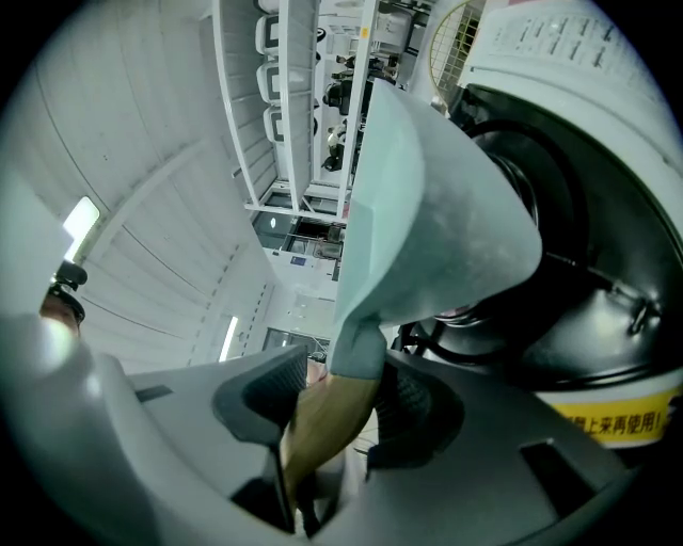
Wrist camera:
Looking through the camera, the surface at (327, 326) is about 4.07 m away.
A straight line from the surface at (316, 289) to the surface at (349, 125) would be 3.93 m long.
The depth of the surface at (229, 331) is 2.31 m.
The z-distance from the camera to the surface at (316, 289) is 4.38 m.
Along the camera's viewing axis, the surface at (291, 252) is 4.97 m out.
